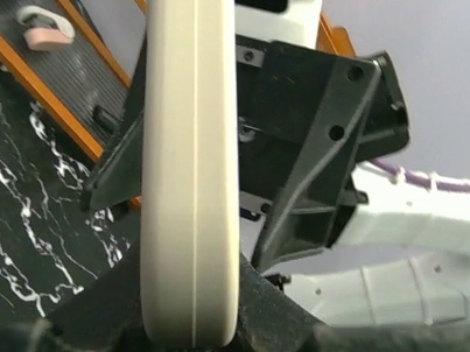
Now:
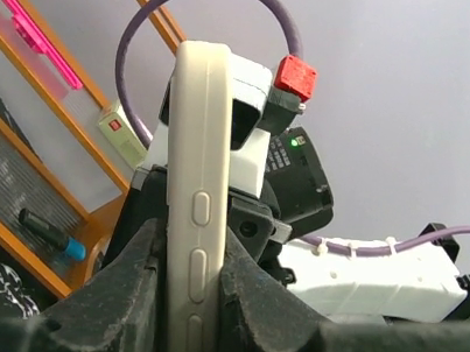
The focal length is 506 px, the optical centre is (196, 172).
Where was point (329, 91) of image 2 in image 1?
out of view
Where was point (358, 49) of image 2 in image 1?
out of view
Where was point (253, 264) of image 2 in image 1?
on the gripper
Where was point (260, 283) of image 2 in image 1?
on the gripper
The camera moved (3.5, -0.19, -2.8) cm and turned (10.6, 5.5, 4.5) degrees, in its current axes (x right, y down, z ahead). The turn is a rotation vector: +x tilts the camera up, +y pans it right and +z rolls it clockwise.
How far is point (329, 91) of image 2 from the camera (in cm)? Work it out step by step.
In image 1: out of view, so can't triangulate
Estimated depth ≈ 73.7 cm
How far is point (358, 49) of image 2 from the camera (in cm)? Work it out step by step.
In image 1: out of view, so can't triangulate
Estimated depth ≈ 71.5 cm
